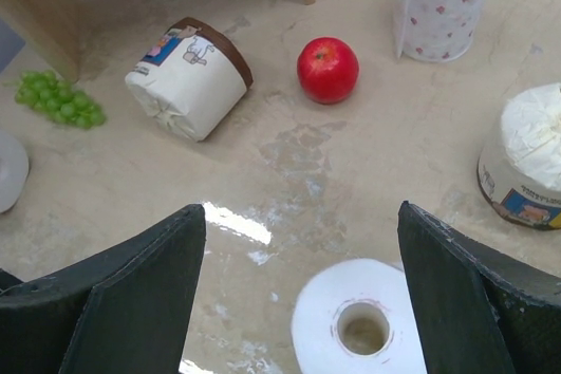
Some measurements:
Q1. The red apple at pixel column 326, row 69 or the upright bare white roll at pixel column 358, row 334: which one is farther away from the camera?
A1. The red apple

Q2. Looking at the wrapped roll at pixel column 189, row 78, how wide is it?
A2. About 14.4 centimeters

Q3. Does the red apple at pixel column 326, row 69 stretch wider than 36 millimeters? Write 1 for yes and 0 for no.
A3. 1

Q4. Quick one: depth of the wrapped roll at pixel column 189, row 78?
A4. About 47.5 centimeters

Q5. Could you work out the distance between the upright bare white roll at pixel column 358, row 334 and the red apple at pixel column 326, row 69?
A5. About 29.4 centimeters

